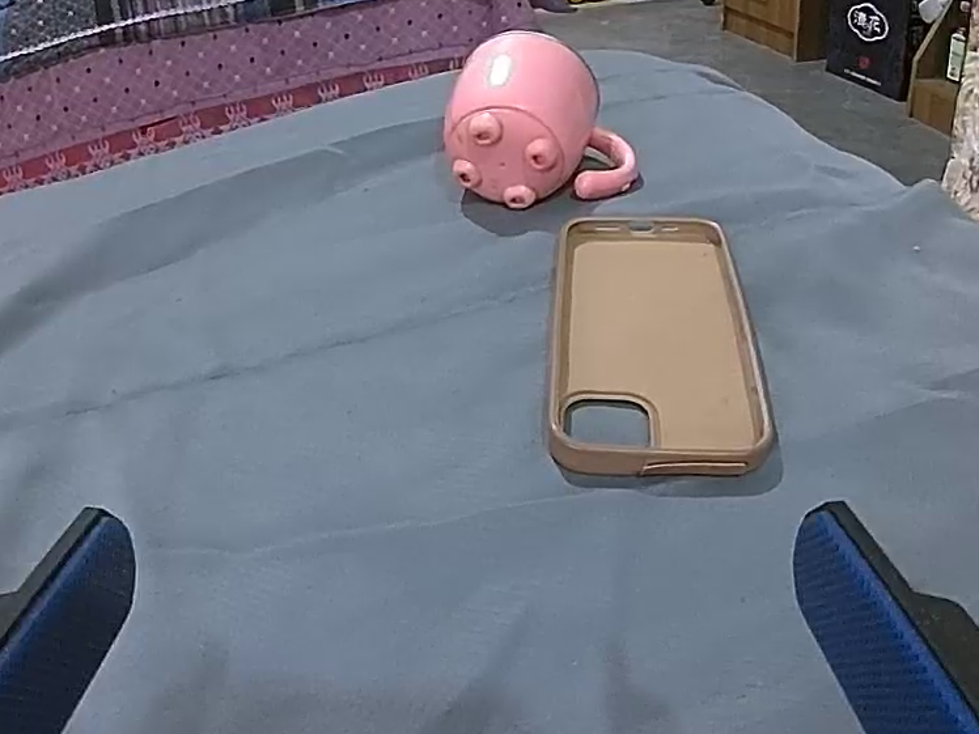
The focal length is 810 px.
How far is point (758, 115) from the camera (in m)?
0.479
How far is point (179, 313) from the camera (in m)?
0.352
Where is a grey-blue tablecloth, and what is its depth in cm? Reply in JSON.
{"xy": [327, 635], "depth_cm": 21.1}
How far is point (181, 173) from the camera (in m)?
0.466
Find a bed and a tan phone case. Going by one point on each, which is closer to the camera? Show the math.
Bed: at (41, 46), depth ≈ 107.7 cm
Tan phone case: at (657, 355), depth ≈ 29.6 cm
Comparison: 29.6 < 107.7
Closer: tan phone case
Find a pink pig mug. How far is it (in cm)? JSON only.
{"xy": [526, 118], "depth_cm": 38.2}
